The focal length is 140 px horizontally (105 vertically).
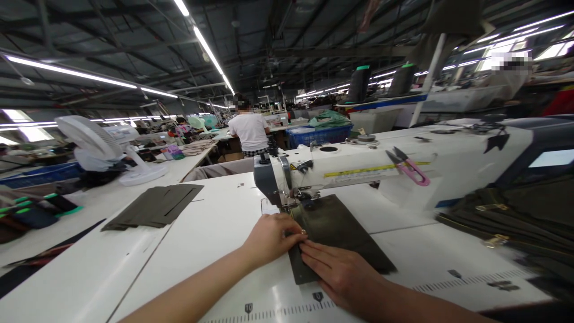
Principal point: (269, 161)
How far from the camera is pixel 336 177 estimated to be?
0.239 metres

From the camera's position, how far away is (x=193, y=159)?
3.886 ft

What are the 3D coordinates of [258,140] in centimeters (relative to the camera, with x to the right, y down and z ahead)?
(-11.6, -29.2, 147.3)

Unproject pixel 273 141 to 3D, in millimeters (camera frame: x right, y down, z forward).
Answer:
(7, -47, 247)

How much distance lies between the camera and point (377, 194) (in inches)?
15.36

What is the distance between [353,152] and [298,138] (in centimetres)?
129.7

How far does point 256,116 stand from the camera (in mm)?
1389

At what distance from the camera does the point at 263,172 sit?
23.1 centimetres

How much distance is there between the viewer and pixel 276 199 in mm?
271

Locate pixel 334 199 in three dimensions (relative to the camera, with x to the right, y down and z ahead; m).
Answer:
(0.170, 0.132, 0.364)

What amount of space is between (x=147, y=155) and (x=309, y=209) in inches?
61.61

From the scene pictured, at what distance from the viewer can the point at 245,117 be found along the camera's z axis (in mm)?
1378

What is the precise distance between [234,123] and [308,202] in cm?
145.4

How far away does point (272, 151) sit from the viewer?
25.3cm

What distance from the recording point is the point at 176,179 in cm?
81.2

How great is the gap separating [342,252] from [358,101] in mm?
549

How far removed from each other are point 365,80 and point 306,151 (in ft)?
1.314

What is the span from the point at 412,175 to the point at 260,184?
251 mm
